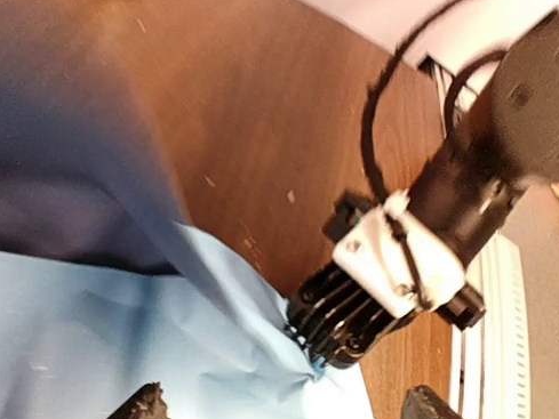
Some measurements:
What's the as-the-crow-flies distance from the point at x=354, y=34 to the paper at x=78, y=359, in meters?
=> approx. 0.566 meters
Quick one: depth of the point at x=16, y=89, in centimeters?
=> approx. 26.1 centimeters
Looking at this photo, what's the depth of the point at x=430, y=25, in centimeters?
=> approx. 57.2 centimeters
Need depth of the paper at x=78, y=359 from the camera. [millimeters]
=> approx. 191 millimeters
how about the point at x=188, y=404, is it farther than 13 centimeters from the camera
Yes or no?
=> yes
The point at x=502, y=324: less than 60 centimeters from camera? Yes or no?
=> yes
